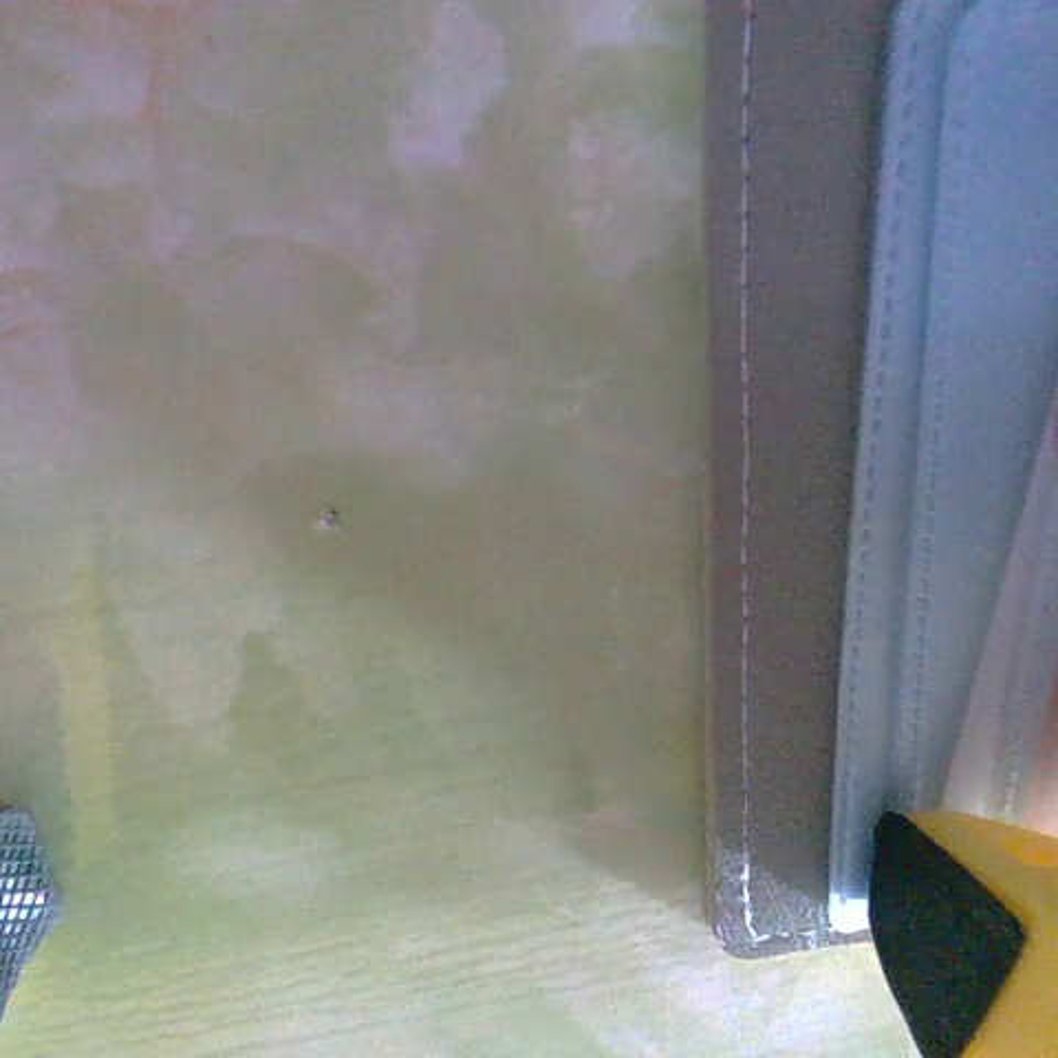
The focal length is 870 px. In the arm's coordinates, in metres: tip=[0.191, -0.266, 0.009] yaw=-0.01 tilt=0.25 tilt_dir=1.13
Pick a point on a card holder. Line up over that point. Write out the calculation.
Card holder: pixel (1006, 109)
Spot straight below the gripper: (450, 799)
Error right in the picture ≈ 0.046 m
Error up in the picture ≈ 0.069 m
Picture right, in the arm's axes = (cos(yaw), sin(yaw)) = (cos(-0.01), sin(-0.01)) = (1.000, -0.010)
Picture up, in the arm's axes = (-sin(yaw), cos(yaw)) = (0.010, 1.000)
Move = error right × picture right + error up × picture up = 0.046 × (1.000, -0.010) + 0.069 × (0.010, 1.000) = (0.047, 0.069) m
New position = tip + move = (0.191, -0.266) + (0.047, 0.069) = (0.238, -0.197) m
Distance to move = √(0.047² + 0.069²) = 0.083 m
Lined up before moving (within 0.02 m)? 0.083 ≥ 0.02, so no
